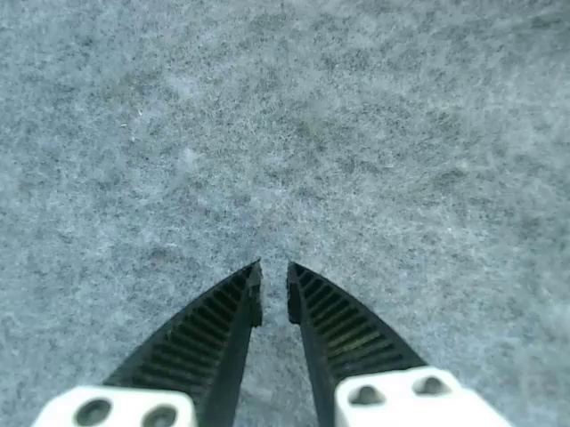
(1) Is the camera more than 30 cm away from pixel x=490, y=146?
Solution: No
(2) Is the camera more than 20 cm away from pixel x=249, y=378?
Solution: No
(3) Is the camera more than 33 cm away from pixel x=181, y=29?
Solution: No
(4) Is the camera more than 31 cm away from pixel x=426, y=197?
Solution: No
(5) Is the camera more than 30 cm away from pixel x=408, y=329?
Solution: No
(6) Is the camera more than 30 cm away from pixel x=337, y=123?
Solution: No
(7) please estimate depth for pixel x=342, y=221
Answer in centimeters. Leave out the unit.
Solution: 13.3
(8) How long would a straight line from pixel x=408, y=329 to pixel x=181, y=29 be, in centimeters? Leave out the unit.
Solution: 12.8
